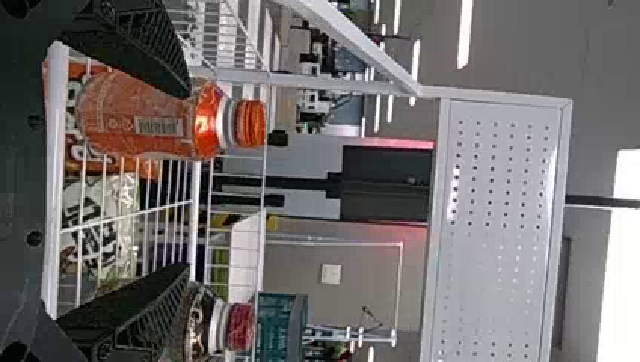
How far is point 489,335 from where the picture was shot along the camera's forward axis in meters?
0.472

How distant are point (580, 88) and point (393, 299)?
183.8 cm

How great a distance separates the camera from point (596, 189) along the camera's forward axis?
1.886 metres

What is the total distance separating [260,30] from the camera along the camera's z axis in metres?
4.582

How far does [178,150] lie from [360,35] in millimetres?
188

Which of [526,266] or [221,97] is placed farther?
[526,266]

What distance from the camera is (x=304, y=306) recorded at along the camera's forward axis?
4.825ft

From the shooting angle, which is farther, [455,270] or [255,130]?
[455,270]

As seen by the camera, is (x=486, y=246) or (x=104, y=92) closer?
(x=104, y=92)

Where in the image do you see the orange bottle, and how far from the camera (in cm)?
(113, 115), 22.9 cm

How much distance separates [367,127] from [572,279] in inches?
297.95

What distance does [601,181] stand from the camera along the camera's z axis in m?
1.863

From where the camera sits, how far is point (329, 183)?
1362 millimetres

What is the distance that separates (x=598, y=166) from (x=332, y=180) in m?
1.669

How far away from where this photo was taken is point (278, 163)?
2.156 meters

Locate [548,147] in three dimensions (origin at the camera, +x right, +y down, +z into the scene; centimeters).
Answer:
(32.7, -4.7, 46.3)

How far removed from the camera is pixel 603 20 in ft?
6.529

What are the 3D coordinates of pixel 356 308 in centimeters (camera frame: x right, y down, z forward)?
(24.0, 84.1, 212.8)
